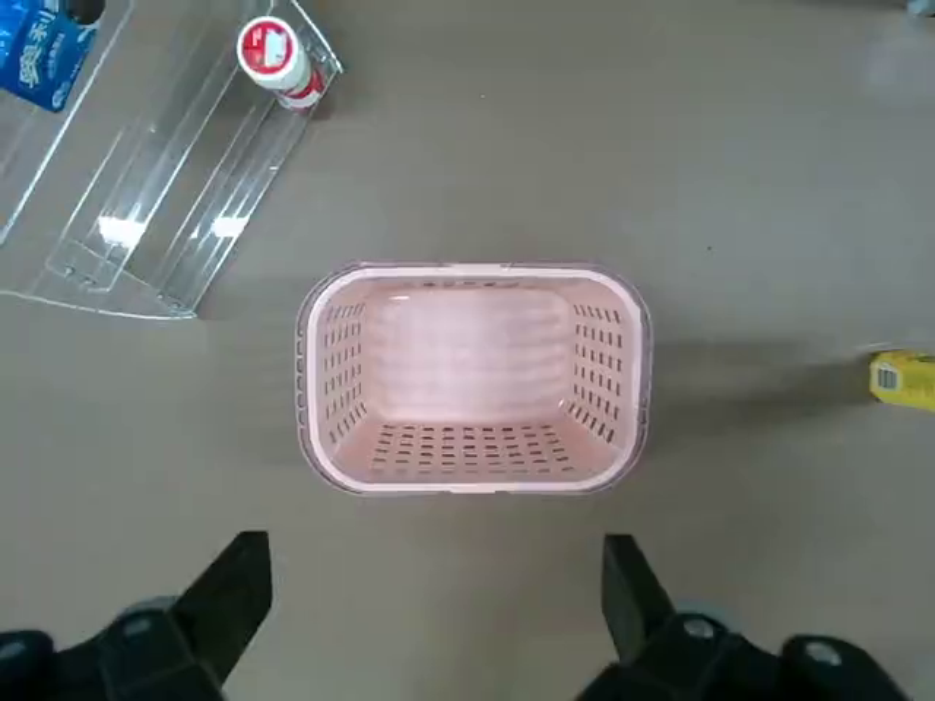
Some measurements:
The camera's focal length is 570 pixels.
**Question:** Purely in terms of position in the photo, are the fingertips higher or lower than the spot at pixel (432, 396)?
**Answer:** In the photo, the fingertips appear lower than the spot at pixel (432, 396).

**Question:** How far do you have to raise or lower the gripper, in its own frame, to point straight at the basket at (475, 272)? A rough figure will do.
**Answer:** Go 8 cm up.

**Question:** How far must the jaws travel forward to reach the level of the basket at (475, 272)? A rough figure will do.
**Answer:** Around 33 cm forward.

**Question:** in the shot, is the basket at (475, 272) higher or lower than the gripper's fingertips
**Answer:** In the shot, the basket at (475, 272) appears higher than the gripper's fingertips.

